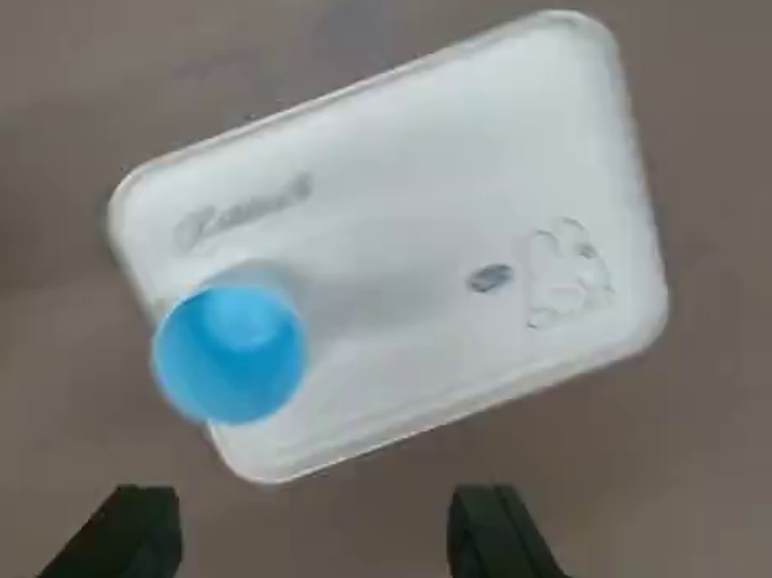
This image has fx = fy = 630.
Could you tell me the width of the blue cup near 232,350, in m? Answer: 0.078 m
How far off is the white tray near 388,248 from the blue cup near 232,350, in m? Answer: 0.115 m
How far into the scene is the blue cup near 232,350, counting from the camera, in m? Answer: 0.385 m
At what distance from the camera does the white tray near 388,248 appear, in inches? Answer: 15.4 in
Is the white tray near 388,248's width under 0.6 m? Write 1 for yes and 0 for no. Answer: 1
